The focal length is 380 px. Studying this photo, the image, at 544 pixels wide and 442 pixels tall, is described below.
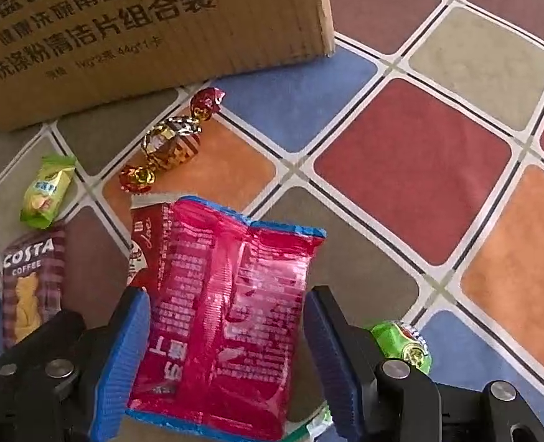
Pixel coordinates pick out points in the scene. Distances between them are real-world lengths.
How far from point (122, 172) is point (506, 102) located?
0.184 metres

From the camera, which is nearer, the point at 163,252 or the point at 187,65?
the point at 163,252

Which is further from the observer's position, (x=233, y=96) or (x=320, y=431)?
(x=233, y=96)

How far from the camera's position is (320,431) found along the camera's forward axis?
0.119m

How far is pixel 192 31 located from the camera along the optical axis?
0.156 m

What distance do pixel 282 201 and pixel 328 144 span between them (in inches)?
1.27

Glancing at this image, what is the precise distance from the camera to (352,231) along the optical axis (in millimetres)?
145

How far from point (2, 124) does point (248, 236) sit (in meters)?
0.200

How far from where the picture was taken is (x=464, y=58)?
6.52 inches

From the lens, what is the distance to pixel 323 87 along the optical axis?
0.176 meters

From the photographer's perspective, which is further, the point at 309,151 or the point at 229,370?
the point at 309,151

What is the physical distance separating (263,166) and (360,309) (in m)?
0.073

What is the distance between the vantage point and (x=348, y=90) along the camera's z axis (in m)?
0.172

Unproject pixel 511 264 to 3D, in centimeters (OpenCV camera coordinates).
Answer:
(9.2, 1.8, 12.6)

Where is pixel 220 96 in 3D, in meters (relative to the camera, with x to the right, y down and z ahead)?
(-0.022, -0.056, 0.165)

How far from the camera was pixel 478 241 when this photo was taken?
0.132 m

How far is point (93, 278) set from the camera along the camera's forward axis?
0.162 metres

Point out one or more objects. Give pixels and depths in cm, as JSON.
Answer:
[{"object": "crinkled pink-red snack bag", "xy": [221, 310], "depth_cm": 12.1}]
